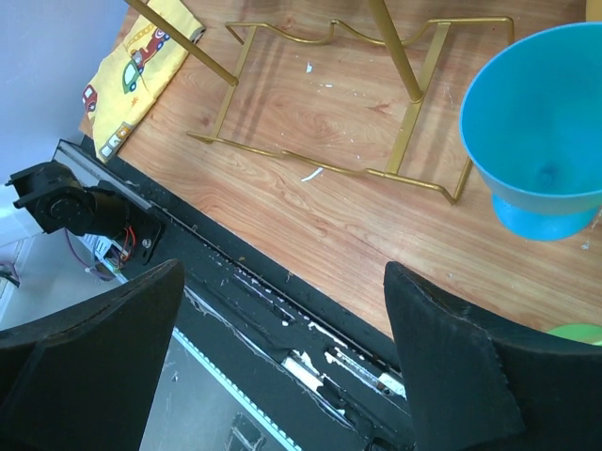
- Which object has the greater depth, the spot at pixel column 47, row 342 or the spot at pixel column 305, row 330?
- the spot at pixel column 305, row 330
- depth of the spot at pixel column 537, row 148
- about 9.3 in
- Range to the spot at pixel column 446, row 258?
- about 13.0 in
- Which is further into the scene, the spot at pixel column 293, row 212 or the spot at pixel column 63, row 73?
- the spot at pixel column 63, row 73
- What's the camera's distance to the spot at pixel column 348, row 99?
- about 16.2 in
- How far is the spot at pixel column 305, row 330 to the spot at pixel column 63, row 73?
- about 27.1 in
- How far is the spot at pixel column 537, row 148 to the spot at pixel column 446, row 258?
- about 5.0 in
